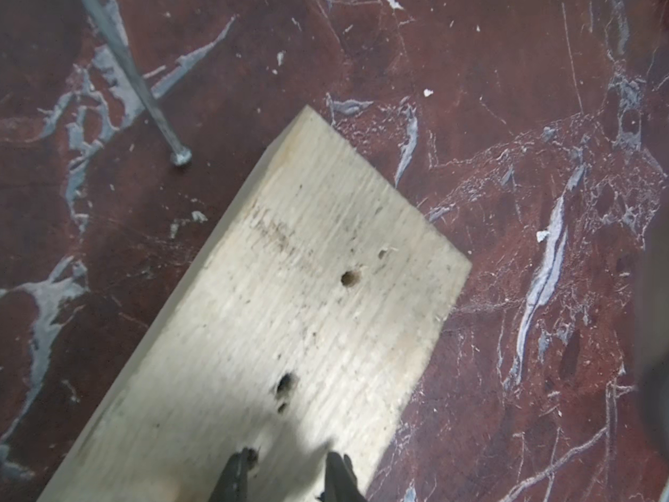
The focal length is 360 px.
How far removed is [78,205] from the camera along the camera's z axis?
10.9 cm

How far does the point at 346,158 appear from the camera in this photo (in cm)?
11.5

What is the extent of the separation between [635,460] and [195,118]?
1.055 ft

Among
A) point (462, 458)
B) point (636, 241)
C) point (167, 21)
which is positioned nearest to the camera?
point (167, 21)

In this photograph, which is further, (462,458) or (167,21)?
(462,458)

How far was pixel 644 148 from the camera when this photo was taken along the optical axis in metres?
0.270

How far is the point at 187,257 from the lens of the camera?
0.411 feet

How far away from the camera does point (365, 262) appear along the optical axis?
116mm

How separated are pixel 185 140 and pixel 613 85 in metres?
0.267

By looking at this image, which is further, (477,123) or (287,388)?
(477,123)

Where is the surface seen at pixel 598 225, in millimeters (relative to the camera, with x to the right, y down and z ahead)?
(157, -14, 244)

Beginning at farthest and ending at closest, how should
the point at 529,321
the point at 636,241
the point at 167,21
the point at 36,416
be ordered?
the point at 636,241 > the point at 529,321 > the point at 167,21 > the point at 36,416

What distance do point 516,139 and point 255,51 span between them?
0.482ft

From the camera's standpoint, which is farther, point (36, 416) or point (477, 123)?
point (477, 123)

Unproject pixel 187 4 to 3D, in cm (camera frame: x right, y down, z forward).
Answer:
(-5.5, -8.5, 12.9)

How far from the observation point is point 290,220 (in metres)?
0.104

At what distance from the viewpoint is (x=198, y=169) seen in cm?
12.8

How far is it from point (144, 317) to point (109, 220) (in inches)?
1.32

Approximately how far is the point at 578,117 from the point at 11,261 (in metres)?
0.289

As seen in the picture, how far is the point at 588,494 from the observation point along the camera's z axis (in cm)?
23.1

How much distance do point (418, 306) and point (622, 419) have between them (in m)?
0.212

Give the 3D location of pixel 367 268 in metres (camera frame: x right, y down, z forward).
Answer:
(0.010, 0.005, 0.117)

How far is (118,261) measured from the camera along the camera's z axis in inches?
4.48
